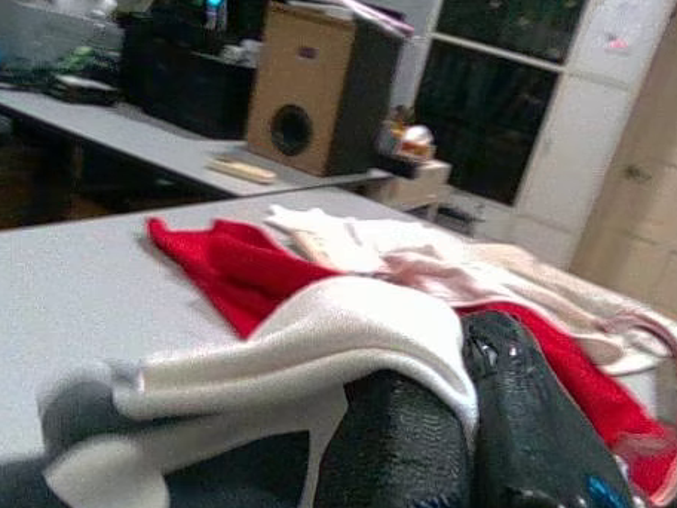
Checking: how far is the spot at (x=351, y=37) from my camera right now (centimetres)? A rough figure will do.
118 cm
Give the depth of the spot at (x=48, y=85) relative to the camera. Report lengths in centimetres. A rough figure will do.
128 cm
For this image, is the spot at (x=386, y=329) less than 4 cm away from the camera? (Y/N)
N
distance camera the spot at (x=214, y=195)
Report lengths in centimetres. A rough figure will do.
100 cm
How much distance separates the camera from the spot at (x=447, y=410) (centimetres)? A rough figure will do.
7 cm
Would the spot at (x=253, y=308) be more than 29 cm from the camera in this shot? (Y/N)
Y
